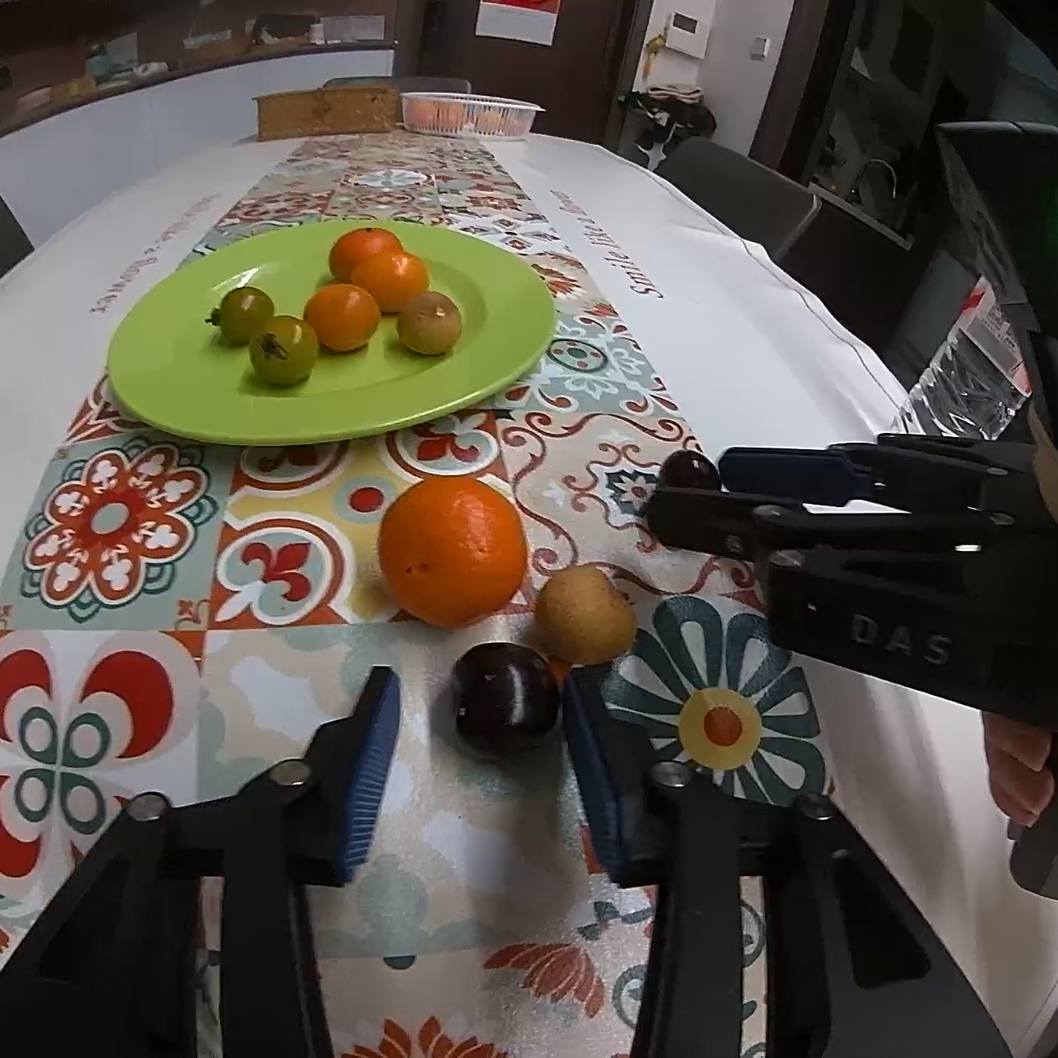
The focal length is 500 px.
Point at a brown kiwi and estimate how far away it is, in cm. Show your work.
Location: (585, 616)
Edges: (534, 615), (635, 615)
Span in the image = 635 - 534 = 101 px
Real span: about 2.7 cm
Depth = focal length * real span / span in the image = 500 * 2.7 / 101 = 13.4 cm
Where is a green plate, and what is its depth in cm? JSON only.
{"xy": [496, 360], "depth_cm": 19.1}
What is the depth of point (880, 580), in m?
0.07
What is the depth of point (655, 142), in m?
1.40
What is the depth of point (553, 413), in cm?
20.3
